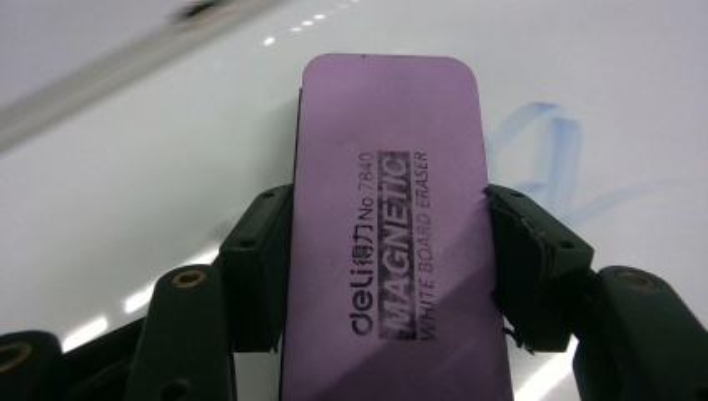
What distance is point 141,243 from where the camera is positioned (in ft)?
0.38

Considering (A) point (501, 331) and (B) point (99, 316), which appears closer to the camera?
(A) point (501, 331)

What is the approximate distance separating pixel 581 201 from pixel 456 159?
2.46 inches

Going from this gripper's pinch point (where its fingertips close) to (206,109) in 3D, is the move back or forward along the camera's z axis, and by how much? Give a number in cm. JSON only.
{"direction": "forward", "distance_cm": 2.0}

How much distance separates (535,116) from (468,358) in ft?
0.32

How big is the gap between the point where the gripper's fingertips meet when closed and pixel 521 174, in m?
0.05

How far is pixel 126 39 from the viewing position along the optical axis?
154 millimetres

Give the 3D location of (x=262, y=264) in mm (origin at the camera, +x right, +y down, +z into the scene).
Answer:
(-17, 12, 66)

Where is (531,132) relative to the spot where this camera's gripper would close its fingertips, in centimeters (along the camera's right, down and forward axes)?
(5.5, -3.2, 1.7)

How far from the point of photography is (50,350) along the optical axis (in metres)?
0.05

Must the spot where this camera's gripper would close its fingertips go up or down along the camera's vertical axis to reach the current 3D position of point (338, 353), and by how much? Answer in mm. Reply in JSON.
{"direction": "down", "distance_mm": 23}

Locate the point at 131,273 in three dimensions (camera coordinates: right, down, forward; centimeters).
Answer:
(-7.0, 2.3, 11.4)

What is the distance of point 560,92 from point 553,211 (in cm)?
4.9

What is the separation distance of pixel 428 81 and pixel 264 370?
3.65 inches

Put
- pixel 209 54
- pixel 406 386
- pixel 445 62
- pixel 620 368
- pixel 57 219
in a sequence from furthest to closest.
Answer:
pixel 209 54
pixel 57 219
pixel 445 62
pixel 406 386
pixel 620 368

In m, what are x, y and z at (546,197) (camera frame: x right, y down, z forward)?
(0.065, -0.001, 0.122)

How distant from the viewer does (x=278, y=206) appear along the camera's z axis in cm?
8.0

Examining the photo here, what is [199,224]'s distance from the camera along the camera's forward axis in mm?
119

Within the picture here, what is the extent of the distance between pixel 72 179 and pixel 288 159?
74mm

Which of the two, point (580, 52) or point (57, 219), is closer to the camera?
point (57, 219)

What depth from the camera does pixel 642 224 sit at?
0.393ft

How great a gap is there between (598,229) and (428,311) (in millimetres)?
79

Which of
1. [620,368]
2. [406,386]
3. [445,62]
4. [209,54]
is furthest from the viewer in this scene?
[209,54]

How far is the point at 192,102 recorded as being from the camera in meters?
0.13

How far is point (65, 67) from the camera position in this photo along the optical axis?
14.9cm

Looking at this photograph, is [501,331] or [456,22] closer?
[501,331]

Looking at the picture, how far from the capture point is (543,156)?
0.13 metres
